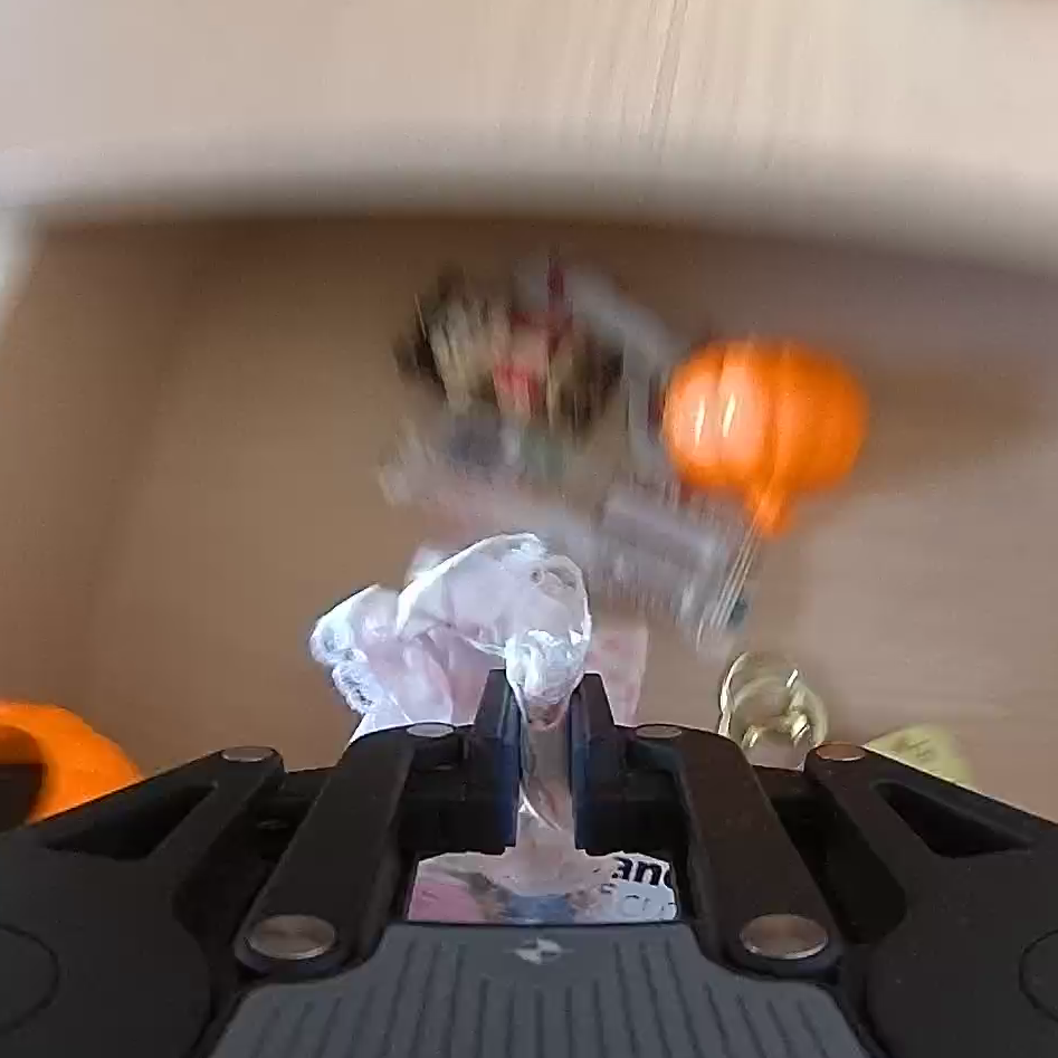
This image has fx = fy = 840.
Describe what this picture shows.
A black gripper holds a piece of clear, crinkled plastic above a brown surface with orange pumpkin-like objects and a blurry pile of mixed items.
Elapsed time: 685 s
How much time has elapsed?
685 seconds
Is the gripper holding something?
Yes, it is.
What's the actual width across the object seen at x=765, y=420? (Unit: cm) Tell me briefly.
Around 5.8 cm, I'd say.
